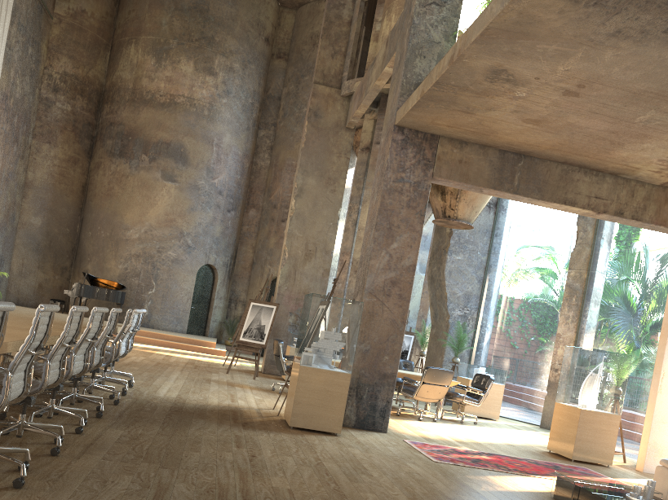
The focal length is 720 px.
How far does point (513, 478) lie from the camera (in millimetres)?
7052

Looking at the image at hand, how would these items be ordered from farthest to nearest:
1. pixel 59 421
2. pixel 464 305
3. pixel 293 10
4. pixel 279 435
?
pixel 293 10
pixel 464 305
pixel 279 435
pixel 59 421

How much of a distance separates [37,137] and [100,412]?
1743cm

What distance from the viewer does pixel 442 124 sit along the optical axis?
8890 millimetres

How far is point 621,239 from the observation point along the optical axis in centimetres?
3624

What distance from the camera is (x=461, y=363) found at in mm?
49764

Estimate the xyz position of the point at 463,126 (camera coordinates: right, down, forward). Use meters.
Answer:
(1.55, -1.46, 8.83)

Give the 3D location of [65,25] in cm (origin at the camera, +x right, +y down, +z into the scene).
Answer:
(-797, -660, 2241)

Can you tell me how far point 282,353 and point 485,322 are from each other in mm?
18693

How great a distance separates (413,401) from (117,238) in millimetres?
11195

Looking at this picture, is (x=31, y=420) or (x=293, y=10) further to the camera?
(x=293, y=10)

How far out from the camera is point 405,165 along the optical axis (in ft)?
30.4

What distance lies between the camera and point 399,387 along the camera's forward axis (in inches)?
455

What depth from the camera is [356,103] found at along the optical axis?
1539 centimetres

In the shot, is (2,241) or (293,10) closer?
(2,241)

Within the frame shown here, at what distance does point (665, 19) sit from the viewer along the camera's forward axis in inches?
218

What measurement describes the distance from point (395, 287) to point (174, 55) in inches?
619

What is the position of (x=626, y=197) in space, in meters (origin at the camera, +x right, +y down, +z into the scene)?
(3.89, -0.69, 9.68)

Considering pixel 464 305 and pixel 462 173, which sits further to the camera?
pixel 464 305

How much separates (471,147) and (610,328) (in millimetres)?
27270

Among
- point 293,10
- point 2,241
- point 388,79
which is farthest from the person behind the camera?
point 293,10

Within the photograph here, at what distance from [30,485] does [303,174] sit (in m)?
12.6

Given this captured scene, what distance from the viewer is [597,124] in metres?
7.94
